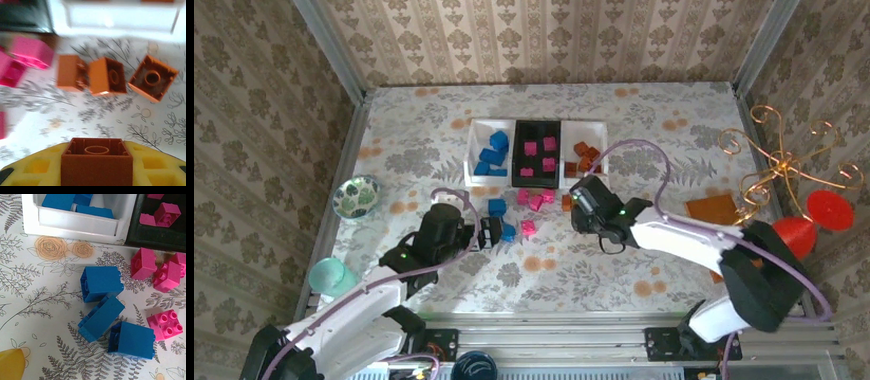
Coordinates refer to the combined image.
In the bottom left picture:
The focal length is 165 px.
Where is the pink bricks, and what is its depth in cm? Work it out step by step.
Location: (164, 324)
Opposite edges: (160, 313), (169, 337)
Size in pixels = sqrt((169 - 160)^2 + (337 - 313)^2) = 26 px
Actual size: about 3.1 cm
Distance from the camera = focal length * actual size / size in pixels = 165 * 3.1 / 26 = 19.7 cm
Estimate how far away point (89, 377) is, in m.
0.171
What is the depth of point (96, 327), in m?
0.159
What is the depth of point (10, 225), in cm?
20.4
